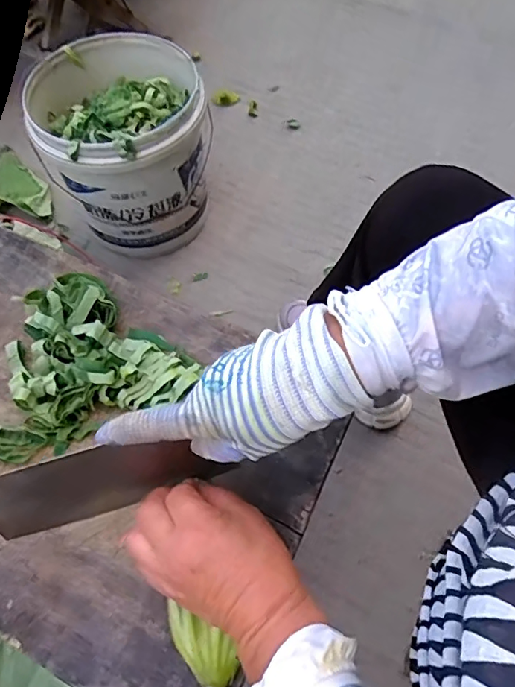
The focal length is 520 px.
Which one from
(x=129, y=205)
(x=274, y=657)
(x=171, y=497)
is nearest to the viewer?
(x=274, y=657)

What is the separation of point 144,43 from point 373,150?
49.9cm

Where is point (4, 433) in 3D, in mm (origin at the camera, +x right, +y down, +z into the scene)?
(-206, 73, 424)

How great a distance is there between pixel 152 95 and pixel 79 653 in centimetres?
77.7

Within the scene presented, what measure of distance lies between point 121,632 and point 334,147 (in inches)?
38.39

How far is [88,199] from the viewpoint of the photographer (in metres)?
0.807

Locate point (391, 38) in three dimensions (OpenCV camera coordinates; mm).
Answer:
(323, -734, 1249)

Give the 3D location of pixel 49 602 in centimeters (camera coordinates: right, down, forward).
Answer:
(-14.9, 18.5, 37.1)

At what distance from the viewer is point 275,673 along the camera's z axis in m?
0.279

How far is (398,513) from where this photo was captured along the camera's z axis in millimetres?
708

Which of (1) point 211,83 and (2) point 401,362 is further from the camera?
(1) point 211,83

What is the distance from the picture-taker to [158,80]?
0.832 meters

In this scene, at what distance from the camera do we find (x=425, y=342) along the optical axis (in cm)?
29.2

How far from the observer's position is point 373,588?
655 millimetres

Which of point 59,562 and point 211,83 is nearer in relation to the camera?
point 59,562

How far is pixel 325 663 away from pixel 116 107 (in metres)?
0.755

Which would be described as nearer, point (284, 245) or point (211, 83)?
point (284, 245)

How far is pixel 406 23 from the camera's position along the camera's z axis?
4.267 ft

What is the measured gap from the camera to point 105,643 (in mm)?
359

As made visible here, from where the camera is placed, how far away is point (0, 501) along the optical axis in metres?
0.348

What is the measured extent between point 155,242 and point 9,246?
39.8cm

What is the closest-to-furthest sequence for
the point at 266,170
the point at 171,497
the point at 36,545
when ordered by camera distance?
the point at 171,497, the point at 36,545, the point at 266,170

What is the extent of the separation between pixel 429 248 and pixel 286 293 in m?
0.570
